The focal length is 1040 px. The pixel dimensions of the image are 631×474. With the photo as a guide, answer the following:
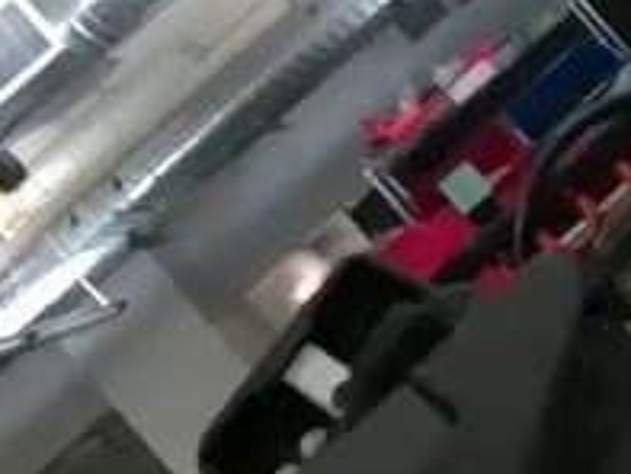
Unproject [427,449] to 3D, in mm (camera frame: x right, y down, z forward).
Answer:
(7, 13, 66)

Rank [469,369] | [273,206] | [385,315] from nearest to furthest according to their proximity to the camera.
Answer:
[469,369]
[385,315]
[273,206]

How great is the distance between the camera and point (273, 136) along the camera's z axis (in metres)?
5.32

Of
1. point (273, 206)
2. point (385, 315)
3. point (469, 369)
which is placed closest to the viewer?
point (469, 369)

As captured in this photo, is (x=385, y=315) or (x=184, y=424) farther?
(x=184, y=424)

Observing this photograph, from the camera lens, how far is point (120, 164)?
516.4 centimetres

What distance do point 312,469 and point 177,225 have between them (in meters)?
5.47

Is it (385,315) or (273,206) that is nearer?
(385,315)

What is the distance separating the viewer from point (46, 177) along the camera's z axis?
16.055ft

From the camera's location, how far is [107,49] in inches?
163.42

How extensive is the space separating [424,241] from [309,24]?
2591 millimetres

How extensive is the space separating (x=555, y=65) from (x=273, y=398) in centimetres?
377.6

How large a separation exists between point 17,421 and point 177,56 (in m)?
2.07

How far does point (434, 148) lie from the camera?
4028 mm

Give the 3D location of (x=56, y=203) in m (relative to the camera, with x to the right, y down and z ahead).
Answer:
(-1.107, -0.164, 4.899)

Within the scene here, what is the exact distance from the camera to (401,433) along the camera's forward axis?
6.9 cm

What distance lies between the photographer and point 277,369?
222mm

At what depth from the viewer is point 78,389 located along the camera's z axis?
18.483 ft

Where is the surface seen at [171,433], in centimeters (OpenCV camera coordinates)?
(-67.7, 96.7, 556.6)

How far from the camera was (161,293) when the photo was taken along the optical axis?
5589 millimetres

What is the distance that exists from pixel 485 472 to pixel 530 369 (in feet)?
0.05

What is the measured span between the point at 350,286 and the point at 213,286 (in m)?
5.22
